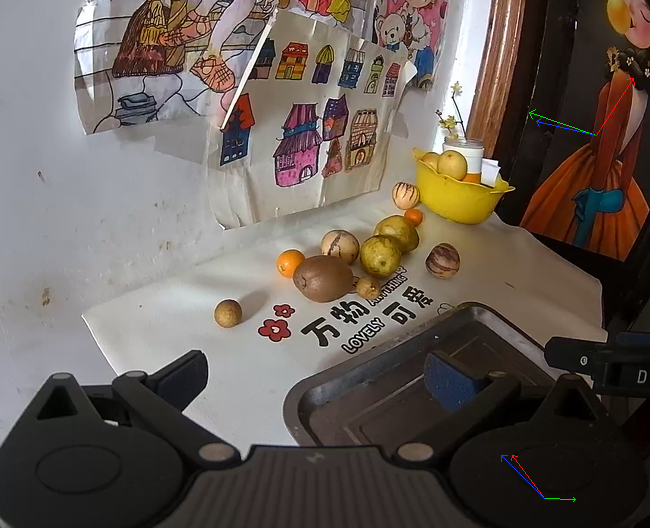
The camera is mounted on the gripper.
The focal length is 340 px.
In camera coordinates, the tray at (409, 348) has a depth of 32 cm.
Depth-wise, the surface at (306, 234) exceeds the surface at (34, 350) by 24 cm.
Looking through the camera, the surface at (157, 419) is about 7 cm away.
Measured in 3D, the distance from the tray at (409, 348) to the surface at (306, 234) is 24 cm.
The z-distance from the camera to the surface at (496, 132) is 65 cm.
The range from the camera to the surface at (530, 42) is 63 cm.
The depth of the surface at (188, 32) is 24 cm.
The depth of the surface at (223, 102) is 32 cm.
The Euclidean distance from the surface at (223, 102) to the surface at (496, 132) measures 60 cm.
